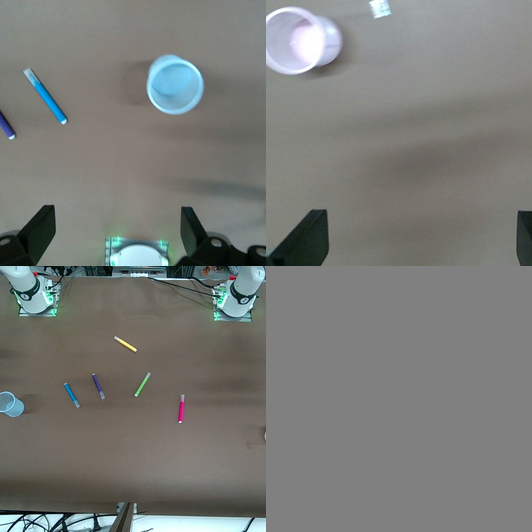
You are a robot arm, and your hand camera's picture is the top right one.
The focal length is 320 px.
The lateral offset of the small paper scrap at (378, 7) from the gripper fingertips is 10 cm to the left.
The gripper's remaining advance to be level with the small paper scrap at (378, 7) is 37 cm.
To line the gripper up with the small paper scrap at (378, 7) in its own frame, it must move 18 cm up.
